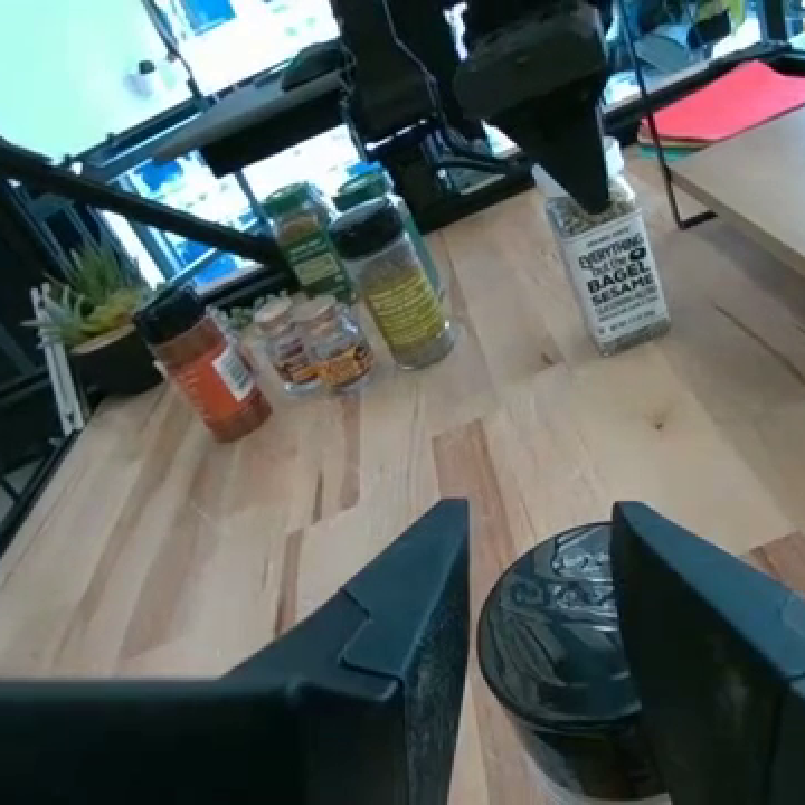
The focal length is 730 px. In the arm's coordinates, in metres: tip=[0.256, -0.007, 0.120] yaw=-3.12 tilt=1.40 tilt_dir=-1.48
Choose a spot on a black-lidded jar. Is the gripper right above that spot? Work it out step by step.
Black-lidded jar: at (564, 658)
Where the gripper would land: (589, 632)
Offset right in the picture ~ -0.005 m
Offset up in the picture ~ -0.004 m
Picture right, in the arm's axes = (cos(yaw), sin(yaw)) = (cos(-3.12), sin(-3.12)) = (-1.000, -0.022)
Picture up, in the arm's axes = (-sin(yaw), cos(yaw)) = (0.022, -1.000)
Move = offset right * picture right + offset up * picture up = -0.005 * (-1.000, -0.022) + (-0.004) * (0.022, -1.000) = (0.005, 0.004) m
New position = tip + move = (0.256, -0.007) + (0.005, 0.004) = (0.261, -0.003) m
Distance to move = sqrt(0.005**2 + 0.004**2) = 0.006 m
Lined up (within 0.02 m)? 0.006 < 0.02, so yes
